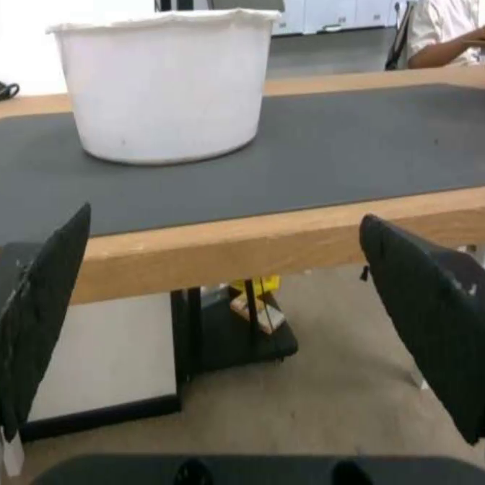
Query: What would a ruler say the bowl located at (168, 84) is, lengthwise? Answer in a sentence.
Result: I make the bowl located at (168, 84) about 7.6 in.
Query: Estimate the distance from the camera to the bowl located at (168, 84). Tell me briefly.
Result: 11.5 in, roughly.
